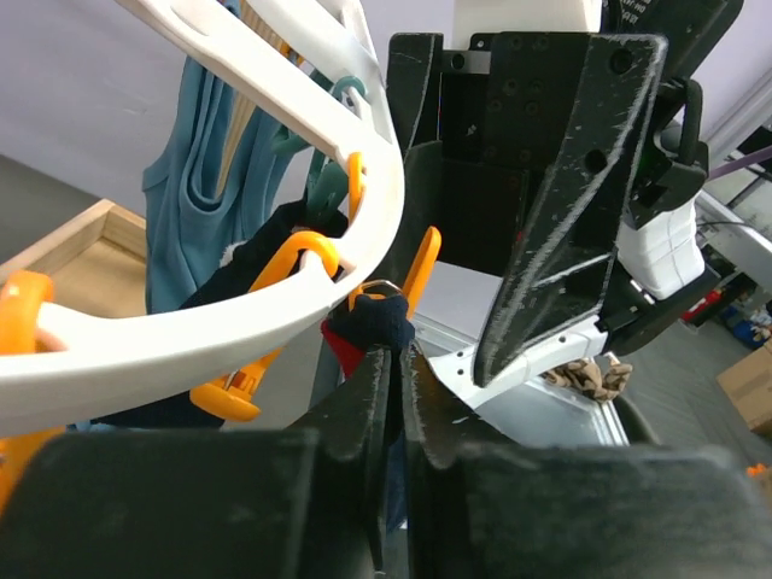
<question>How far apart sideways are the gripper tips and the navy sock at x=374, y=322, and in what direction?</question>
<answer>Left 0.6 centimetres.</answer>
